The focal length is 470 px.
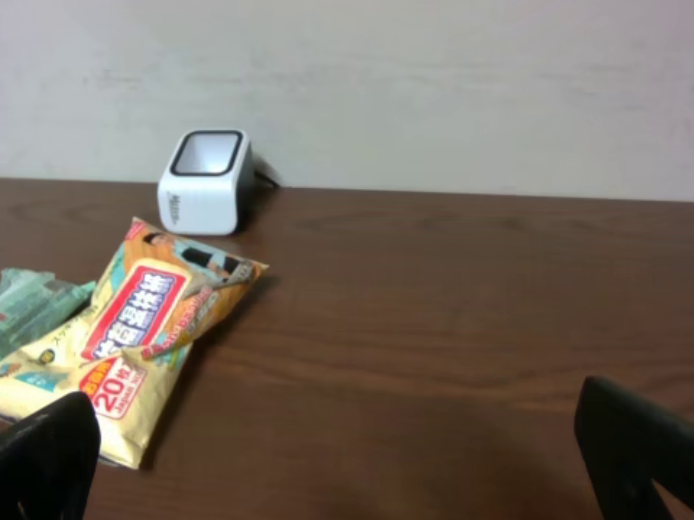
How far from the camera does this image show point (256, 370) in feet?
1.105

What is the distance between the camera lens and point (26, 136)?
64.4cm

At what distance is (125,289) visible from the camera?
33.5 centimetres

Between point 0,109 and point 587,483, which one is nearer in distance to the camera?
point 587,483

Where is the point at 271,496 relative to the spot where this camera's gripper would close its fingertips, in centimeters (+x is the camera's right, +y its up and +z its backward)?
(-3.7, -9.5, -16.0)

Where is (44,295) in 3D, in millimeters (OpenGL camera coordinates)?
(-246, -29, -369)

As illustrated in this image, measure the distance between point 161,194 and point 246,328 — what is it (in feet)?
0.671

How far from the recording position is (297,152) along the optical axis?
1.970 feet

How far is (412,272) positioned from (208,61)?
14.04 inches

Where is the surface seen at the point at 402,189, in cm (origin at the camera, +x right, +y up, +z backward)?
(7.1, 9.0, -60.7)

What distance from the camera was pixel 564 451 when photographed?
27.7 centimetres

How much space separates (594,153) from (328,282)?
1.159 feet

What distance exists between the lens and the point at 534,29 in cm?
49.1

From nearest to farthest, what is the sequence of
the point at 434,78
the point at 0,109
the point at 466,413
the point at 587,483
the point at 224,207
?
the point at 587,483, the point at 466,413, the point at 224,207, the point at 434,78, the point at 0,109

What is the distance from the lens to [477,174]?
580mm

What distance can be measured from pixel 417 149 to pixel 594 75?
0.201m

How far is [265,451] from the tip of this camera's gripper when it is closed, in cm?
20.6

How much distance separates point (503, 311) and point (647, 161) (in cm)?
30.4

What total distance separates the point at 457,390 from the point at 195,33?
19.19 inches

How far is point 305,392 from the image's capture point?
32.0 cm

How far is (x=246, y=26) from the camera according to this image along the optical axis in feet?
1.734

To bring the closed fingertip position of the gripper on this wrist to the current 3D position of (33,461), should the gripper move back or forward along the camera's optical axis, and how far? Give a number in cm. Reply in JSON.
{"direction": "back", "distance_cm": 2.3}

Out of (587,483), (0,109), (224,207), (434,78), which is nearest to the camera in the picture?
(587,483)

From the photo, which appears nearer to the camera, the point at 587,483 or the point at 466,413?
the point at 587,483

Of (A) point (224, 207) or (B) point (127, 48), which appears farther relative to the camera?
(B) point (127, 48)

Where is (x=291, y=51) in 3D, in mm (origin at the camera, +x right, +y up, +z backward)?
(-64, 241, -536)

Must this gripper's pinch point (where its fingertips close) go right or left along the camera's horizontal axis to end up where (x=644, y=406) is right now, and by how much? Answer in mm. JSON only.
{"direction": "right", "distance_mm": 55}
